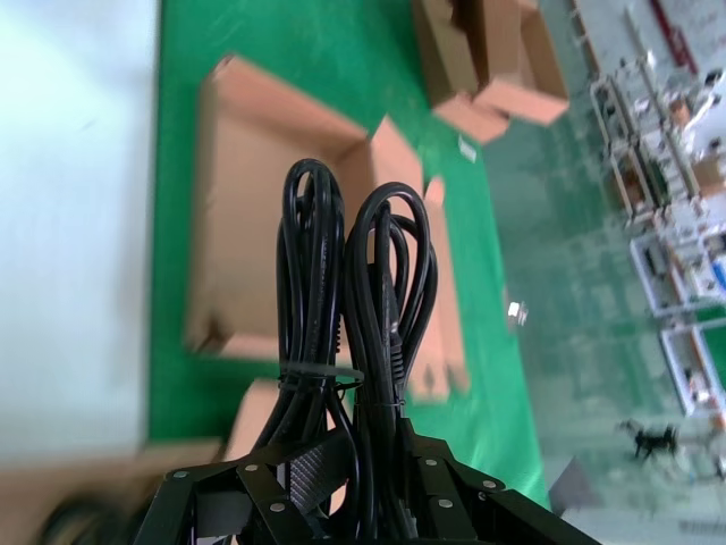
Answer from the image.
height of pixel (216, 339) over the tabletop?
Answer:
4.7 centimetres
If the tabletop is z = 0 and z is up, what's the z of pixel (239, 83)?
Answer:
3.5 centimetres
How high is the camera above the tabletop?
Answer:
32.4 centimetres
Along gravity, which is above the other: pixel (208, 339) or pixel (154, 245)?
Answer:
Pixel (208, 339)
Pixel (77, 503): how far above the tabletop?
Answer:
1.8 centimetres
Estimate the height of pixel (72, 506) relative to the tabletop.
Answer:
1.9 centimetres
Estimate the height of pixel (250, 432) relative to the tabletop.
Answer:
4.3 centimetres
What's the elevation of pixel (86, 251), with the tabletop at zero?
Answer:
0.0 centimetres
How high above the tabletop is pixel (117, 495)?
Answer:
1.7 centimetres
